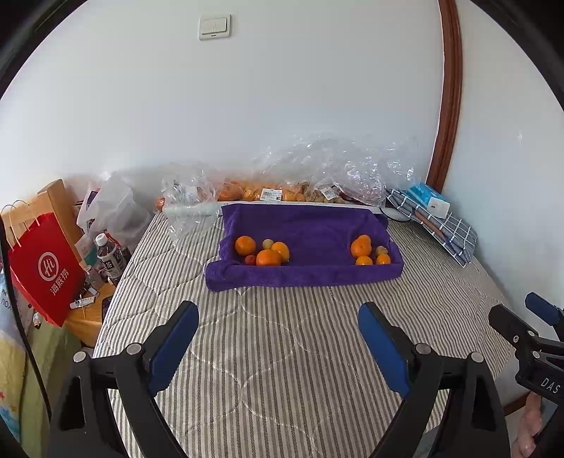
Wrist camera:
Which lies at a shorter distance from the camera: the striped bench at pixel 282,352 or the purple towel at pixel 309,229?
striped bench
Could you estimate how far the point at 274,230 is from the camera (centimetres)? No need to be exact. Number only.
47
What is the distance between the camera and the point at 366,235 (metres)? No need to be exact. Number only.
0.48
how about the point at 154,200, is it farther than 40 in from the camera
No
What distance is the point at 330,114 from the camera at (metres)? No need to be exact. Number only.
0.54
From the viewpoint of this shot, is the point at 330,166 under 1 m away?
Yes
